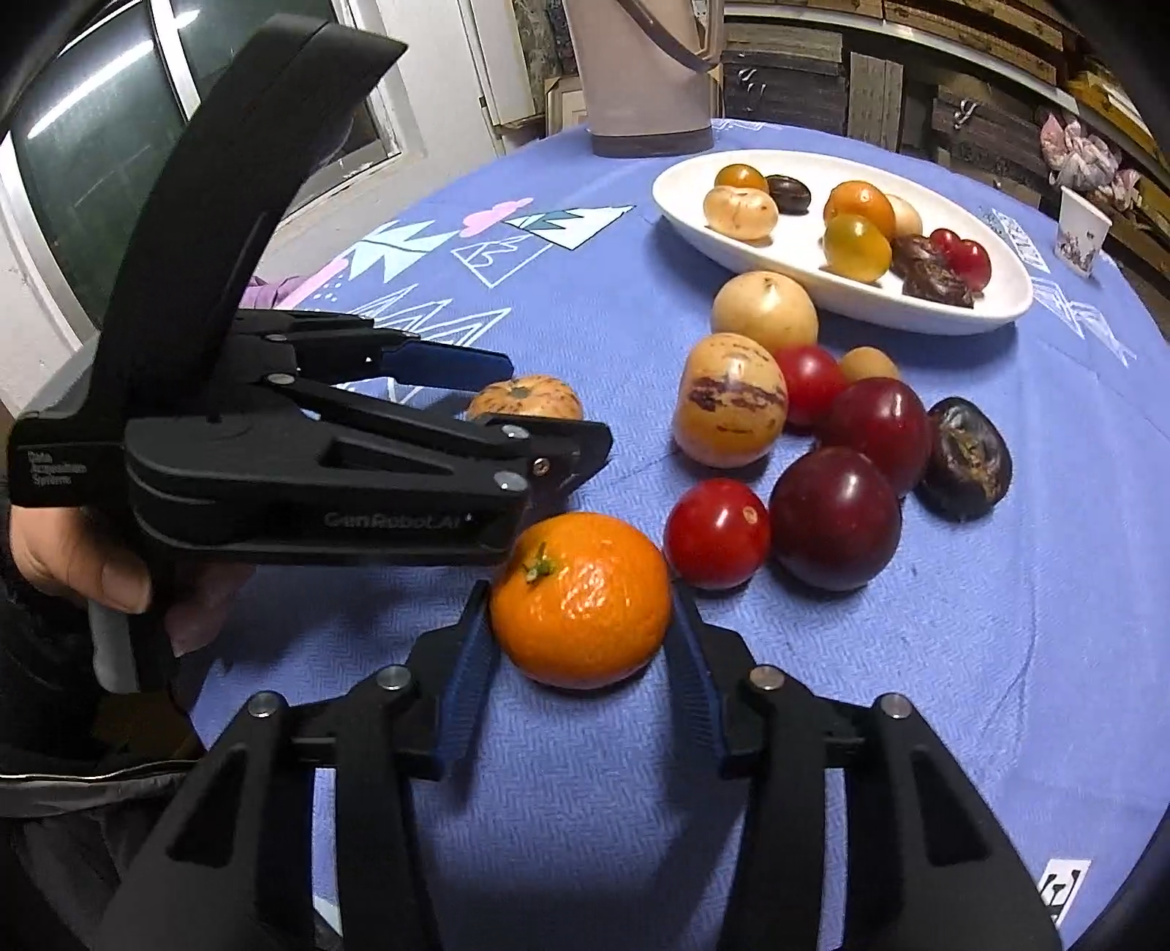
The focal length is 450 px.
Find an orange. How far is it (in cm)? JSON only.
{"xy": [582, 600], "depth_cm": 9.5}
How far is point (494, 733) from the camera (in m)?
0.110
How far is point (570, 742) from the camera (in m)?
0.106
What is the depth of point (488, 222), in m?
0.346
